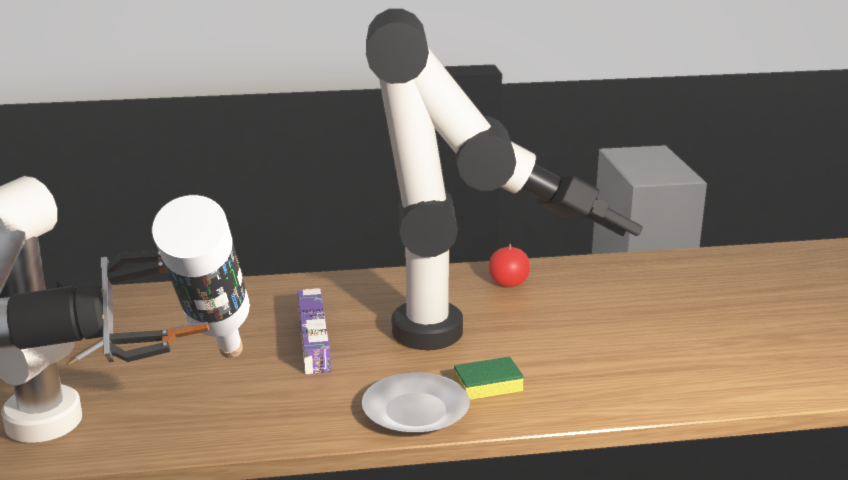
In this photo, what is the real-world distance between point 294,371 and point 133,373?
24.0cm

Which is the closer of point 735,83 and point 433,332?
point 433,332

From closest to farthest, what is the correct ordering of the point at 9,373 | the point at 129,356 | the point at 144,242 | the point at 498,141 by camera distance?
the point at 129,356 < the point at 9,373 < the point at 498,141 < the point at 144,242

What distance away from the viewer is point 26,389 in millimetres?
1365

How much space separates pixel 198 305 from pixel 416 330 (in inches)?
20.19

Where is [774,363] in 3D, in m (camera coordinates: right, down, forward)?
(0.531, 0.187, 1.561)

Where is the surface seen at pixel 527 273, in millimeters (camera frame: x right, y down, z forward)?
(179, 58, 1777)

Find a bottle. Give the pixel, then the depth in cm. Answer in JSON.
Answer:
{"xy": [203, 267], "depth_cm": 106.9}

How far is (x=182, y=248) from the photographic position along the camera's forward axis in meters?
1.052

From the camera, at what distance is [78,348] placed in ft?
5.275

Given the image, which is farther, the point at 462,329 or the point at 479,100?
the point at 479,100

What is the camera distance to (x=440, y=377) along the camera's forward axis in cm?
149.5

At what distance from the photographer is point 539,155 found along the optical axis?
5.084 m

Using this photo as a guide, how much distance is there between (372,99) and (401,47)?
4608mm

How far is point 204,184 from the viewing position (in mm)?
4734

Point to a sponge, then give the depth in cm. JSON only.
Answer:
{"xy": [489, 377], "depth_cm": 147.5}

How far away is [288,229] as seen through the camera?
4.259 m

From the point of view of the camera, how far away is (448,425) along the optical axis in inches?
54.46

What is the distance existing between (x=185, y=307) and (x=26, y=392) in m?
0.355
